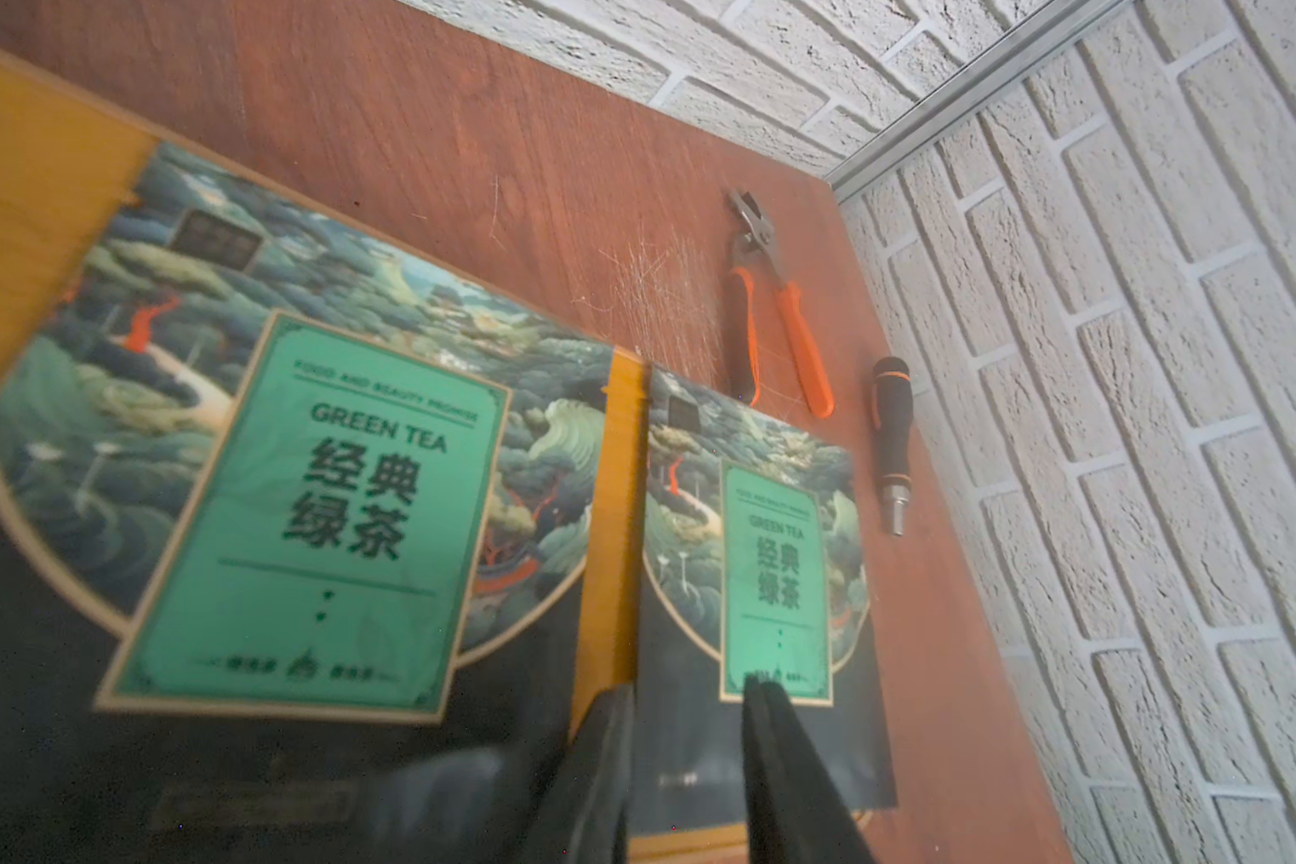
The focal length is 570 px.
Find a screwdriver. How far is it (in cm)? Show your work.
Pixel: (890, 375)
Edge pixels: (892, 357), (892, 533)
Span in the image = 533 - 357 = 176 px
Real span ≈ 14.6 cm
Depth = focal length * real span / span in the image = 570 * 14.6 / 176 = 47.3 cm
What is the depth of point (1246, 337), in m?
0.452
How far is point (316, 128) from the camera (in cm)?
26.2
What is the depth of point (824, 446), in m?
0.179
